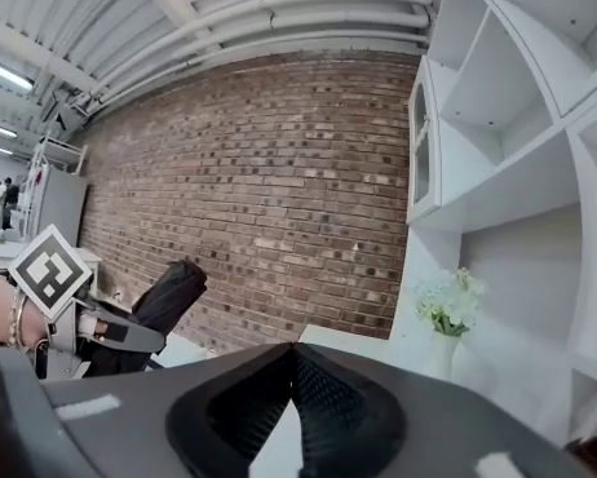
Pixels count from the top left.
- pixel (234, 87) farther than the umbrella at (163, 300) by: 972 millimetres
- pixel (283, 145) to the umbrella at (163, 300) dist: 1034 millimetres
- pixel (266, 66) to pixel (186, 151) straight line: 853 millimetres
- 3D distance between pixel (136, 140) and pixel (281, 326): 2030 millimetres
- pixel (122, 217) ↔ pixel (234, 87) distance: 1387 millimetres
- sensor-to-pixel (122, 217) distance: 1300 millimetres
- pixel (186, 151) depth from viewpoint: 1203 millimetres
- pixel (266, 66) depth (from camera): 1145 millimetres
